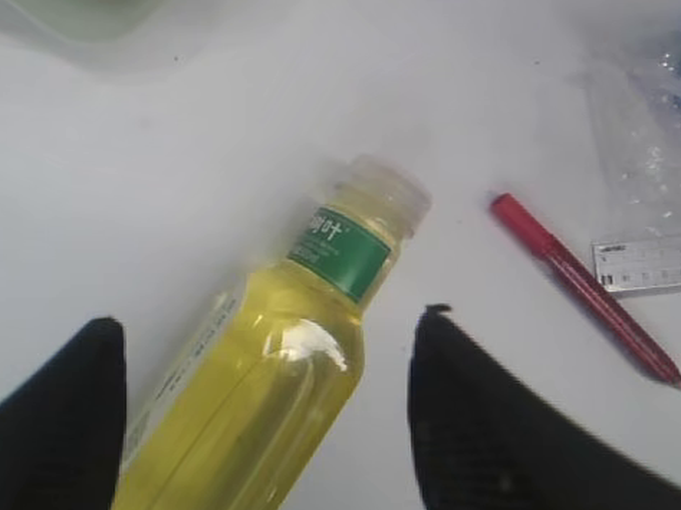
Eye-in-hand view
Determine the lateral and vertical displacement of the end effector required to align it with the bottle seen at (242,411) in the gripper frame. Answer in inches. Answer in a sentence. Move 0.3 inches to the left and 4.3 inches down.
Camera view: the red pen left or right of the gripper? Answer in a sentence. That's right.
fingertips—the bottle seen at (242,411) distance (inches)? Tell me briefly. Something like 6.6 inches.
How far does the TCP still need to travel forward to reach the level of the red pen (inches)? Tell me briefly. Close to 8.1 inches.
